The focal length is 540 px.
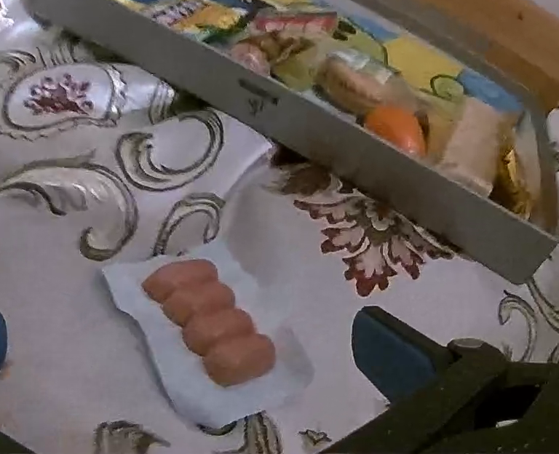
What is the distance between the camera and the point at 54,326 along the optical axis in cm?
20.6

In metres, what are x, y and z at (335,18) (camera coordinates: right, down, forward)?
(0.047, -0.158, 0.397)

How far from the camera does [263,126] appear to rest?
0.985 ft

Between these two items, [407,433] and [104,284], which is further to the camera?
[104,284]

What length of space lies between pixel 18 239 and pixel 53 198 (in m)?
0.026

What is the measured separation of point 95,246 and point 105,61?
0.143 metres

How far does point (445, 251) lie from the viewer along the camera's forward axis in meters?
0.286

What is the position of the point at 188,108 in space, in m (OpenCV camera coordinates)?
(-0.053, -0.071, 0.315)

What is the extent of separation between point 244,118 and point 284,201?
5.6 centimetres

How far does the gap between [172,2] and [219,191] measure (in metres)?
0.171

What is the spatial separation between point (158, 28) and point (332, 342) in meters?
0.195

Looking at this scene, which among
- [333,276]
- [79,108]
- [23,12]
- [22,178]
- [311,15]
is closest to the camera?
[22,178]

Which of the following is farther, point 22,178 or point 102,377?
point 22,178

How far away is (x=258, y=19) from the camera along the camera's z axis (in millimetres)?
407

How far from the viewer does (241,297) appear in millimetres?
246

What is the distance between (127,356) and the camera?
0.688ft

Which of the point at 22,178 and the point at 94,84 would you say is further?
the point at 94,84

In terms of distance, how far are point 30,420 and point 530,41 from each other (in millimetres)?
521

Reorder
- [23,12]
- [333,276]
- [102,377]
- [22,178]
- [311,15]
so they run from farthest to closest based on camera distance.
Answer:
[311,15]
[23,12]
[333,276]
[22,178]
[102,377]

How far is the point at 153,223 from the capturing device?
0.256 metres

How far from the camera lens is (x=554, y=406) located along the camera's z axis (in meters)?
0.071

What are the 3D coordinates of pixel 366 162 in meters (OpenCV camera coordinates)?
(0.047, -0.033, 0.286)

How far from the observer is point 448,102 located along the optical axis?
44.0 cm
